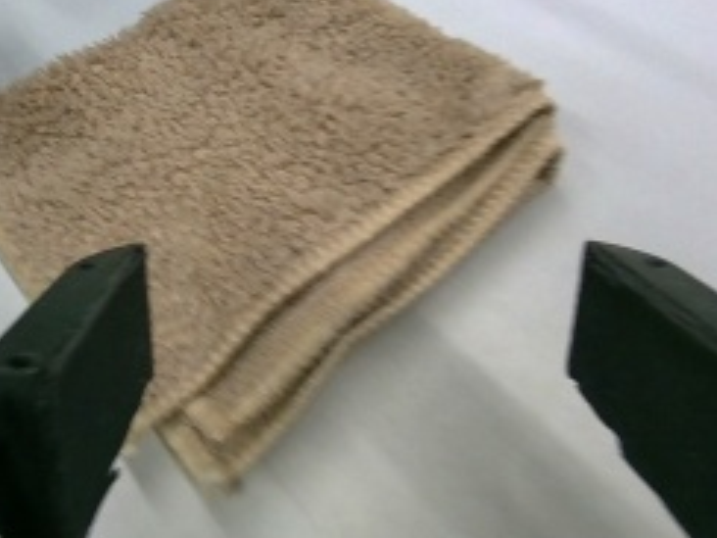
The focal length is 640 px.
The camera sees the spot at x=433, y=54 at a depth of 17 centimetres.
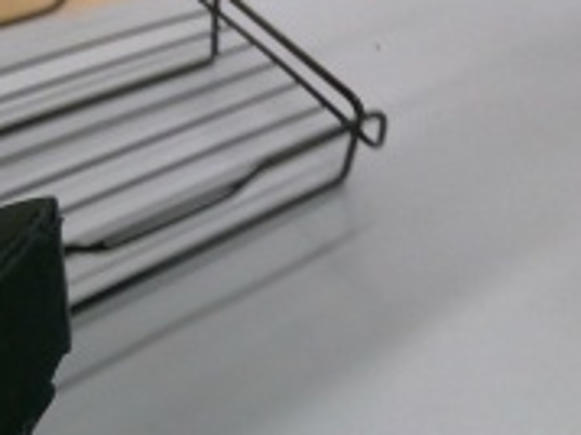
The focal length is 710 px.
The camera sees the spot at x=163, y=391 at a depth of 24 centimetres.
